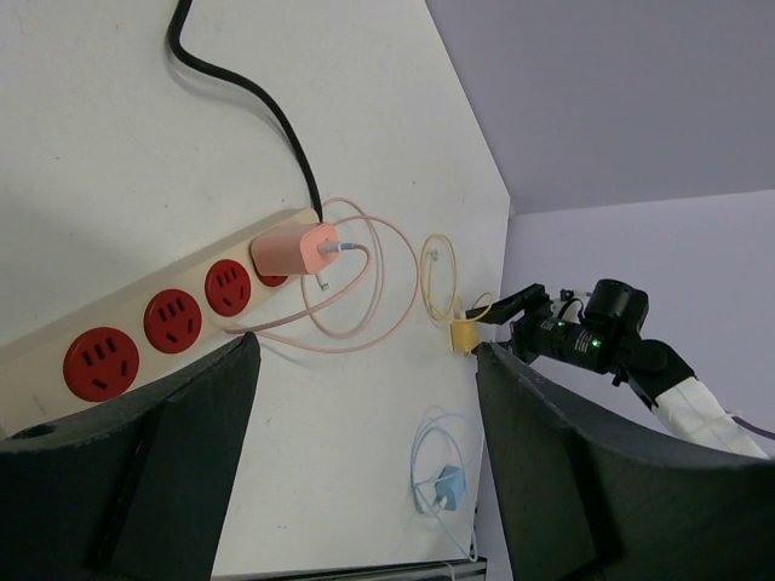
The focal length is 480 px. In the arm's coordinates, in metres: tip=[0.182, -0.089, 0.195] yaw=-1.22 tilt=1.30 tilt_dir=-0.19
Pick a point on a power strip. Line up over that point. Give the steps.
Power strip: pixel (119, 344)
Where the gripper would land: (80, 340)
Gap right in the picture ~ 0.020 m
Gap up in the picture ~ -0.002 m
Picture right, in the arm's axes = (cos(yaw), sin(yaw)) = (cos(-1.22), sin(-1.22)) = (0.344, -0.939)
Picture up, in the arm's axes = (-sin(yaw), cos(yaw)) = (0.939, 0.344)
Move = gap right * picture right + gap up * picture up = 0.020 * (0.344, -0.939) + (-0.002) * (0.939, 0.344) = (0.005, -0.019) m
Goal = tip + move = (0.182, -0.089) + (0.005, -0.019) = (0.187, -0.108) m
Length of the move = sqrt(0.005**2 + (-0.019)**2) = 0.01965 m
Lined up before the move (within 0.02 m)? 0.01965 < 0.02, so yes
